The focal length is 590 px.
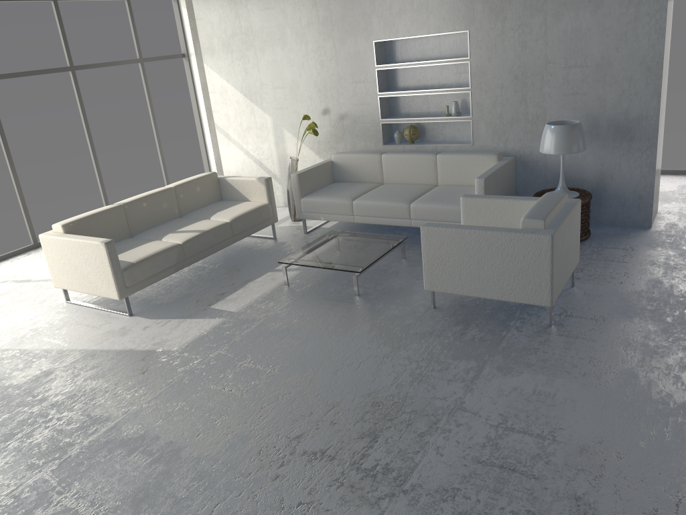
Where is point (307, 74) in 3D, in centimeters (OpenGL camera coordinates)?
(-36, 187, -606)

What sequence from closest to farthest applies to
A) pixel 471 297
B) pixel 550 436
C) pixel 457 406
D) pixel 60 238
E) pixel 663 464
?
pixel 663 464, pixel 550 436, pixel 457 406, pixel 471 297, pixel 60 238

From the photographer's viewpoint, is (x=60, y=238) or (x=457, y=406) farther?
(x=60, y=238)

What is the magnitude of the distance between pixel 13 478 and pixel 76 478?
1.03 feet

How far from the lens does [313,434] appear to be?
2807 millimetres

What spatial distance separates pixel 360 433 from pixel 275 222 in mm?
3198

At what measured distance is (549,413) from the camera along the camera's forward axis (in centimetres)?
276

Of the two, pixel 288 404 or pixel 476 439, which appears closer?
pixel 476 439

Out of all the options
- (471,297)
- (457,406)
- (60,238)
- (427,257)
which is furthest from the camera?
(60,238)

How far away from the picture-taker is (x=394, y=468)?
99.4 inches

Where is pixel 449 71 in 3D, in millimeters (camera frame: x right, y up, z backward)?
(984, 1724, -5508)

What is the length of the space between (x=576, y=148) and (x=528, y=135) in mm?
660

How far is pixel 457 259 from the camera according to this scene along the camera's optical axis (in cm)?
361

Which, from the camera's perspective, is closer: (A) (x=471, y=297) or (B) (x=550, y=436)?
(B) (x=550, y=436)

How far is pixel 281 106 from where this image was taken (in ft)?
20.9

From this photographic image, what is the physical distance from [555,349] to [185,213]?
140 inches

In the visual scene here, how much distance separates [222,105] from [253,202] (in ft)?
5.95

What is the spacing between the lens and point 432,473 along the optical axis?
2.47 meters

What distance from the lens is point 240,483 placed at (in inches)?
100

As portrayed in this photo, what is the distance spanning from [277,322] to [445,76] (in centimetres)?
298

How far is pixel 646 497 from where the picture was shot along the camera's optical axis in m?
2.22

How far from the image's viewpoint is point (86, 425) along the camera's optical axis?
3087 mm

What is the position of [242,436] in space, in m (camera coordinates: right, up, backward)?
(-0.48, -0.86, -2.85)
